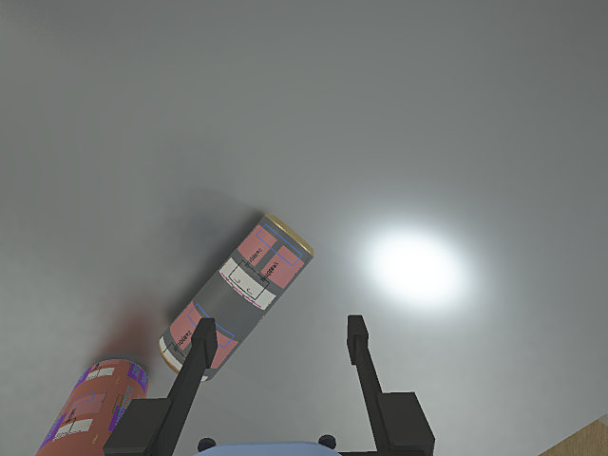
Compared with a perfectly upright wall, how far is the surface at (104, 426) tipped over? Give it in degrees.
0 deg.

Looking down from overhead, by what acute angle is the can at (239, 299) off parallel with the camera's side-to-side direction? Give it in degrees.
47 deg.

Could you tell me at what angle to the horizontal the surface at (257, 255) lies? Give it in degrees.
39 deg.

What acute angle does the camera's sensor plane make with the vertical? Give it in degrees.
69 deg.

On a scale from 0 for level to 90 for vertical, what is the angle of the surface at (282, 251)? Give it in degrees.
12 deg.

